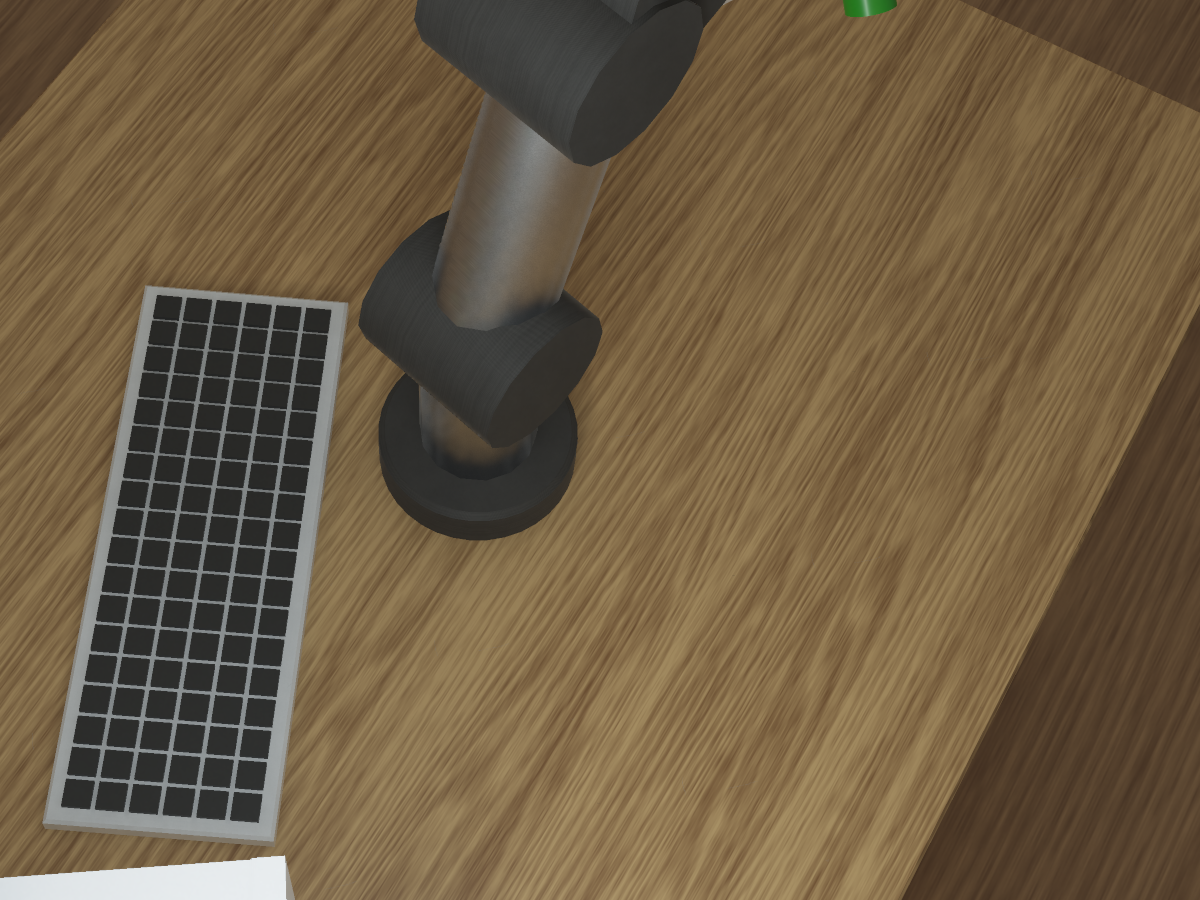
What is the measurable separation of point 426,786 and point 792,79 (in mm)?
571

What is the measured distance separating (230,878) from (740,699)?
0.441 meters

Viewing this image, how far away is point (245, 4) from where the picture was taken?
4.903 feet

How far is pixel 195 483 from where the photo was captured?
51.28 inches

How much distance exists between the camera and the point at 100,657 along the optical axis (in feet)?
4.081

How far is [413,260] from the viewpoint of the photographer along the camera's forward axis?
1.171 m

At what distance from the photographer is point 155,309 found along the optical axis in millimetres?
1355

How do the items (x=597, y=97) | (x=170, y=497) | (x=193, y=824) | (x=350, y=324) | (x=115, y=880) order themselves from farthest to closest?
1. (x=350, y=324)
2. (x=170, y=497)
3. (x=193, y=824)
4. (x=597, y=97)
5. (x=115, y=880)

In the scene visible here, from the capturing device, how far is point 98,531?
1.287 m

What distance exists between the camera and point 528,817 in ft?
4.044

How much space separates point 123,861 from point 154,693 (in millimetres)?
97

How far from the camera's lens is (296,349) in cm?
135.2

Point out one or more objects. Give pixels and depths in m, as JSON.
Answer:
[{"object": "keyboard", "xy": [201, 571], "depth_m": 1.277}]

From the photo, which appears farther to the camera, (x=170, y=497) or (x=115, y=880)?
(x=170, y=497)

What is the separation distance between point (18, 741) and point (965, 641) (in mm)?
565

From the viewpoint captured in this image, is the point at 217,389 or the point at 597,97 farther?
the point at 217,389

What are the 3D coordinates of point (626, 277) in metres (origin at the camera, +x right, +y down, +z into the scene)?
(0.017, -0.114, 1.409)

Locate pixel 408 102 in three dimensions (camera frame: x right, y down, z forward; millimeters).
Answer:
(-131, -238, 1464)
